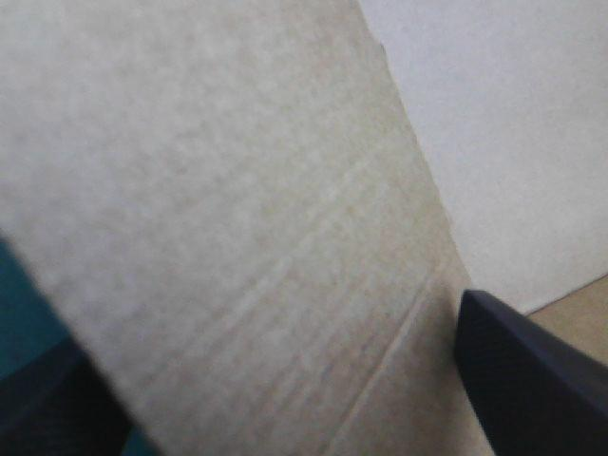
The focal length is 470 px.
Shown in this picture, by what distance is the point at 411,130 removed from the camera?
0.16 metres

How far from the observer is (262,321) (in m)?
0.08

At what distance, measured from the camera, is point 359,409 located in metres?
0.09

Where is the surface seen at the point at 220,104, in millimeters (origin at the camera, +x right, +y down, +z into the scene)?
(-14, -17, 80)

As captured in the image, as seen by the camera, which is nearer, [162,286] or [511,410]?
[162,286]

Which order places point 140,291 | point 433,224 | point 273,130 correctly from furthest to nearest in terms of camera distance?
point 433,224 > point 273,130 > point 140,291

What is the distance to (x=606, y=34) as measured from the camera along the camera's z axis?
16.3 cm

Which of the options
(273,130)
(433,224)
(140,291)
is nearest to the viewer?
(140,291)

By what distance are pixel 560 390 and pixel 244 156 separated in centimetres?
6.5

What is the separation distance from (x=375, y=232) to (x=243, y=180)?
42 mm

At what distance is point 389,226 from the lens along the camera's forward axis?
117 mm

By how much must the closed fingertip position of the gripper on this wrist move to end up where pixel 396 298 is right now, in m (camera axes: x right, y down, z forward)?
(0.021, -0.009, -0.009)

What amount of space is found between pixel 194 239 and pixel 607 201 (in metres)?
0.17

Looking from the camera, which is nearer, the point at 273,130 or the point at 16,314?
the point at 273,130

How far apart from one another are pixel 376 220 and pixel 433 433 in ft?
0.17

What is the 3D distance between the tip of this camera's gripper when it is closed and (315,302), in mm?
33

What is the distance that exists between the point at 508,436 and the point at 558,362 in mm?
23

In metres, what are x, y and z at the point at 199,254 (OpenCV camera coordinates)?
(-0.015, 0.008, 0.072)

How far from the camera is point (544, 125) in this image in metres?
0.17

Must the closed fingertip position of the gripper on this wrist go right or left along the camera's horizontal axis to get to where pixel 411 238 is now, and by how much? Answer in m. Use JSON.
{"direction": "right", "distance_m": 0.028}

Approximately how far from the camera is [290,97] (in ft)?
0.31

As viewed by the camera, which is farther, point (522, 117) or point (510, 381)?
point (522, 117)

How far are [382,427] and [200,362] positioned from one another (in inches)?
1.86

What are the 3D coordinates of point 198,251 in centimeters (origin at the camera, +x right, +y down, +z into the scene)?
(-1.6, 0.7, 7.2)

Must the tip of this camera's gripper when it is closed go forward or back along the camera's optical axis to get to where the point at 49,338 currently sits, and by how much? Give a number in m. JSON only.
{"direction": "forward", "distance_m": 0.045}

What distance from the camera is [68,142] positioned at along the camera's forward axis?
60mm

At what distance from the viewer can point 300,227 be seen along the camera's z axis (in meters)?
0.09
